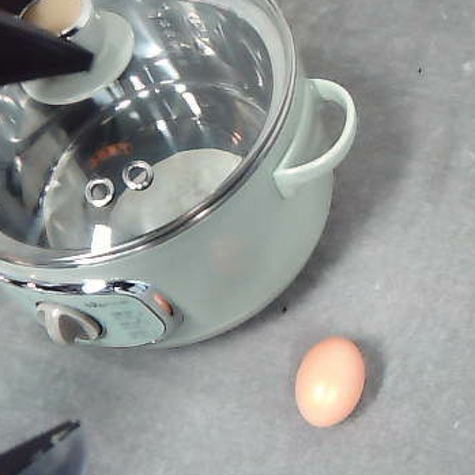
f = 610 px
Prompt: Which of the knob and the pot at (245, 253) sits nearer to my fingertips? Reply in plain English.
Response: Of the knob and the pot, the one with less distance to the fingertips is the pot.

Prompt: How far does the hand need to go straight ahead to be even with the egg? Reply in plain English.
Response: Projected onto the approach axis, the distance from the fingertips to the egg comes to 22.3cm.

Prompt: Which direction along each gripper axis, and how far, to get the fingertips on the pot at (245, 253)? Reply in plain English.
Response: In the gripper frame, the offset from the fingertips to the pot at (245, 253) is 3.7cm left, 2.4cm down and 24.1cm forward.

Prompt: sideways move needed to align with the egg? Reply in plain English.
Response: With respect to the gripper tips, the lateral displacement of the egg is 1.5cm right.

